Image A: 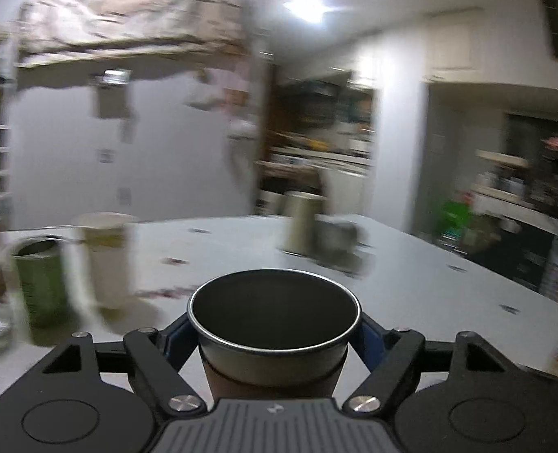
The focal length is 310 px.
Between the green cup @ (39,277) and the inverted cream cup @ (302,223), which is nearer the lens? The green cup is nearer the lens.
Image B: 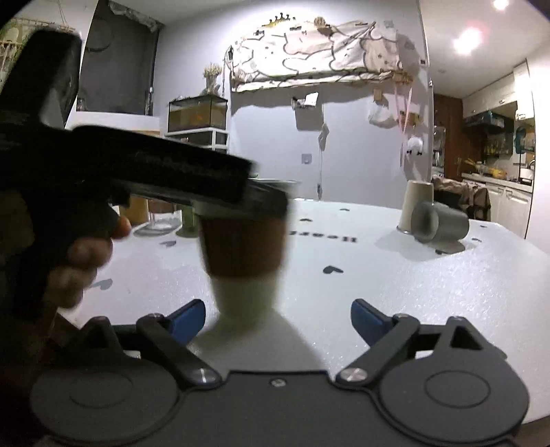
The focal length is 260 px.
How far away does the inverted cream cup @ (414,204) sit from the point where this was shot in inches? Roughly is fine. The depth is 18 inches.
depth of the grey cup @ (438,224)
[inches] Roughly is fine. I'd estimate 14 inches.
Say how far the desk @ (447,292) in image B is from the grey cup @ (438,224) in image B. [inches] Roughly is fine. Just about 7 inches.
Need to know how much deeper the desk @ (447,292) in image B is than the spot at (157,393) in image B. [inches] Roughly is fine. Close to 8 inches.
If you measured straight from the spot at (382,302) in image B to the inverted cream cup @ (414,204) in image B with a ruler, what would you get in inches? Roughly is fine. Close to 12 inches.
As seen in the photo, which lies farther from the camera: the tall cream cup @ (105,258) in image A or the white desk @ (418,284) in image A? Farther: the white desk
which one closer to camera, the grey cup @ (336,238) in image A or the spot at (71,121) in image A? That's the grey cup @ (336,238) in image A.
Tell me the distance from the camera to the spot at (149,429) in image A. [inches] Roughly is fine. 2 inches, roughly.
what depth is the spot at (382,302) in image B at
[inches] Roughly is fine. Close to 9 inches.
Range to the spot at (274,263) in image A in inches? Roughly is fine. Roughly 19 inches.
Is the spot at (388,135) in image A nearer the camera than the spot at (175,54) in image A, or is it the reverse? Going with the spot at (175,54) in image A.
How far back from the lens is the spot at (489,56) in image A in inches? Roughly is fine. The depth is 45 inches.
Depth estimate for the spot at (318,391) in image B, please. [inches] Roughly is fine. I'd say 2 inches.
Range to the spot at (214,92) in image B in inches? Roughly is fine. Around 51 inches.
